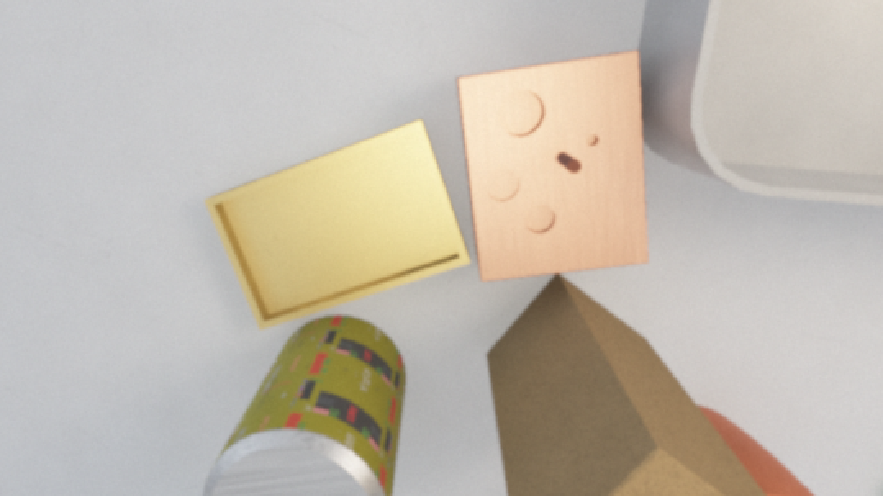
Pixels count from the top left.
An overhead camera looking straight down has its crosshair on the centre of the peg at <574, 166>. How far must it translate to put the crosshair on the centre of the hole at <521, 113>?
1.0 in.
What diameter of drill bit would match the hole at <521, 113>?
0.7 in.
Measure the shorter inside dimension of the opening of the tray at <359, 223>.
2.4 in.
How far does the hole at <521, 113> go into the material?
0.4 in.
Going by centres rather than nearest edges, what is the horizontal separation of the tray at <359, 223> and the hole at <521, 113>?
3.8 in.
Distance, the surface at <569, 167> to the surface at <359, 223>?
4.3 in.
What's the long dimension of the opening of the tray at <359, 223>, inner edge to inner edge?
3.9 in.
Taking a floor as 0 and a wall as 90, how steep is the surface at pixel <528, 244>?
0 deg.
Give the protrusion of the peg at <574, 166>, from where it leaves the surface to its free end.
1.0 in.
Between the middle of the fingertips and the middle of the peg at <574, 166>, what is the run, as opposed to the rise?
2.8 in.
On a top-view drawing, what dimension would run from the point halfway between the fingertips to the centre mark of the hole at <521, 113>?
2.8 in.
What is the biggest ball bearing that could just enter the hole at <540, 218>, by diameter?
0.5 in.
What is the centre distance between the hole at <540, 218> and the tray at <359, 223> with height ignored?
3.5 in.
